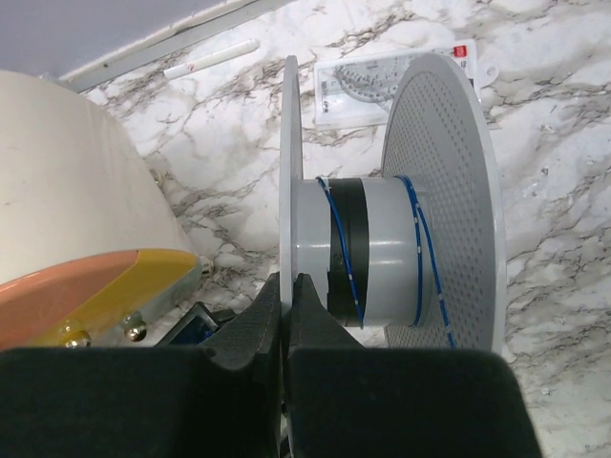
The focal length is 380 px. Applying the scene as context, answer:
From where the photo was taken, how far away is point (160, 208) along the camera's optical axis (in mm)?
338

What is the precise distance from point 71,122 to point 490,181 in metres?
0.308

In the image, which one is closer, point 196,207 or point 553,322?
point 553,322

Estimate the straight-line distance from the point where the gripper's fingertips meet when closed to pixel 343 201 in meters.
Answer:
0.049

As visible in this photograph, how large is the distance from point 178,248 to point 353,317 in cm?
18.3

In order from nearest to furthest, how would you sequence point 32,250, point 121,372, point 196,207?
point 121,372
point 32,250
point 196,207

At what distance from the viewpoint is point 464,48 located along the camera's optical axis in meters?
0.394

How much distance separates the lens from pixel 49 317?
251 mm

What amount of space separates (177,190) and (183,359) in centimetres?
45.1

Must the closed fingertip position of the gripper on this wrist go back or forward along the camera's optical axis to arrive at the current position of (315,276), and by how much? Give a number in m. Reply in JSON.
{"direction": "forward", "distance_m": 0.019}

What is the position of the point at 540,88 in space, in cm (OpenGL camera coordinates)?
(23.9, 14.9, -38.0)

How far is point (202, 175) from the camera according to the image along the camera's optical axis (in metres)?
0.450

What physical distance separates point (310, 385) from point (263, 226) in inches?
15.76

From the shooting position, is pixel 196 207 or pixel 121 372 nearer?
pixel 121 372

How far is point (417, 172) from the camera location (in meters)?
0.180

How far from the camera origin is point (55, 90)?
297 mm

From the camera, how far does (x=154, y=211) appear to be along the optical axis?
32.1cm

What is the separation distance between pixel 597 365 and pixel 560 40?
1.066ft

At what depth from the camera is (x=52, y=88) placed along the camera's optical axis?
29.5 centimetres

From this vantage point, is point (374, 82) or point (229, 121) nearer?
point (374, 82)

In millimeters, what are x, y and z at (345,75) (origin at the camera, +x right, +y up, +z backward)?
(41, 179, -422)

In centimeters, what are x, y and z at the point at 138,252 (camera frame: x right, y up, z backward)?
(-11.9, -1.3, -26.1)

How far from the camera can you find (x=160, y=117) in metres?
0.470

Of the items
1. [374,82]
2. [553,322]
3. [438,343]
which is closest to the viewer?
[438,343]

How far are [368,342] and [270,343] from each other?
0.334 meters

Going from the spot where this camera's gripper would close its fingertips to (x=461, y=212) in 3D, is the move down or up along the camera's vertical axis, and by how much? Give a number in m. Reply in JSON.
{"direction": "up", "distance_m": 0.027}

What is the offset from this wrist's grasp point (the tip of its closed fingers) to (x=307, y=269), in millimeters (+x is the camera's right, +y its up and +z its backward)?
(6, 3, -18)
